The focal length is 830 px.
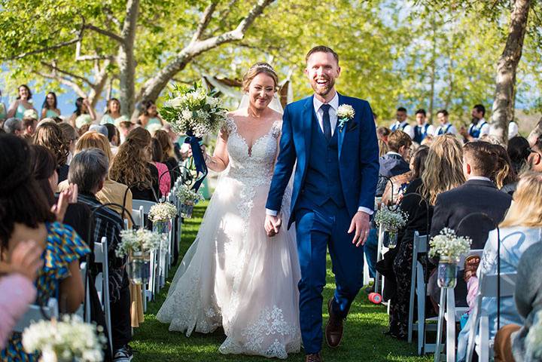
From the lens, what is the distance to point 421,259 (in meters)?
6.81

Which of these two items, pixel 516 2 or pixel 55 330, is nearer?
pixel 55 330

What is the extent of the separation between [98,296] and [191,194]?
8.88 ft

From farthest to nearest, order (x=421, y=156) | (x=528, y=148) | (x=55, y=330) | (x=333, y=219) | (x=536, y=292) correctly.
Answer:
(x=528, y=148) > (x=421, y=156) > (x=333, y=219) > (x=536, y=292) > (x=55, y=330)

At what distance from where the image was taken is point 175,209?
275 inches

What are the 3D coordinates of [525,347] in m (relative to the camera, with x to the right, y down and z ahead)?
(1.21, 0.79, 3.96)

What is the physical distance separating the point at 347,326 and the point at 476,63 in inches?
1108

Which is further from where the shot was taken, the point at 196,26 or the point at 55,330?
the point at 196,26

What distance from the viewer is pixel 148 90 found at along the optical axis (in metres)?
22.2

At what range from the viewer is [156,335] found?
23.4 feet

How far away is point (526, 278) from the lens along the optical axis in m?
3.88

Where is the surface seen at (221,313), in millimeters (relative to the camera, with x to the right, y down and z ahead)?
(-419, 1123, 7051)

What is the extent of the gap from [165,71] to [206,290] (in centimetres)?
1557

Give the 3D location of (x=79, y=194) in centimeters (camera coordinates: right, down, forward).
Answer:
(-129, 9, 561)

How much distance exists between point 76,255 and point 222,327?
3667mm

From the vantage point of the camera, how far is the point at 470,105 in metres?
34.9

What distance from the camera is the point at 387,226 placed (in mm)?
6969

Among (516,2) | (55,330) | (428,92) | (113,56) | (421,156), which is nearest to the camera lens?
(55,330)

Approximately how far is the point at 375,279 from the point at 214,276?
2.86 meters

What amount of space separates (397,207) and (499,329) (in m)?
2.88

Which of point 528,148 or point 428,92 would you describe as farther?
point 428,92

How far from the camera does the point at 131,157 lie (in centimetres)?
813

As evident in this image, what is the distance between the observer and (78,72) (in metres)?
34.8
